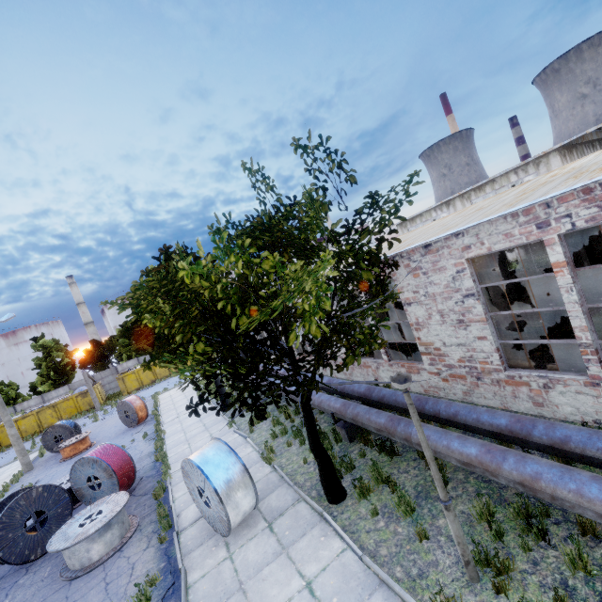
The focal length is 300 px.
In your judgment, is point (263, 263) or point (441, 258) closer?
point (263, 263)

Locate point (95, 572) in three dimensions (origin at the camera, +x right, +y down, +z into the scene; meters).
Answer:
(-5.39, 7.12, 7.90)

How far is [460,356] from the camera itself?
29.1 feet

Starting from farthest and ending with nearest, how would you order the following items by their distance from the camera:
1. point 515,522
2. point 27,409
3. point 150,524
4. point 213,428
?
1. point 27,409
2. point 213,428
3. point 150,524
4. point 515,522

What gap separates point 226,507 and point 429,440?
4759mm

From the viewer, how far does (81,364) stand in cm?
4391

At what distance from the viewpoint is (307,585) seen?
5.46 meters

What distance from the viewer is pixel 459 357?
8914 mm

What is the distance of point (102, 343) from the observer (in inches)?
1921

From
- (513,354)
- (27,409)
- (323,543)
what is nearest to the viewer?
(323,543)

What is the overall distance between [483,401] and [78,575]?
12.0m

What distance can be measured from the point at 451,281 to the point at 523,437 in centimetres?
410

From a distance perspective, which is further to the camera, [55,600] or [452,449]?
[55,600]

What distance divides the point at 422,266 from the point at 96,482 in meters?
13.6

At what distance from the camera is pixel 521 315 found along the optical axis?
10.4 m

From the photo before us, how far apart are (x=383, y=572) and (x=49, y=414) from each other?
42.0 metres

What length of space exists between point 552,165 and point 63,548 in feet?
111

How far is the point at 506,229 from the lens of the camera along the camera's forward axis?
22.0 feet

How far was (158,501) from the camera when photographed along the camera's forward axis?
31.9ft

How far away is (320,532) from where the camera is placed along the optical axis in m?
6.49

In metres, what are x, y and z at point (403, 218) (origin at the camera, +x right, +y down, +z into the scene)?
(1.65, -1.33, 4.88)

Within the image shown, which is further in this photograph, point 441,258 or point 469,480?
point 441,258

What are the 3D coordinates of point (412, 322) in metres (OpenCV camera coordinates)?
(3.70, 0.70, 9.99)
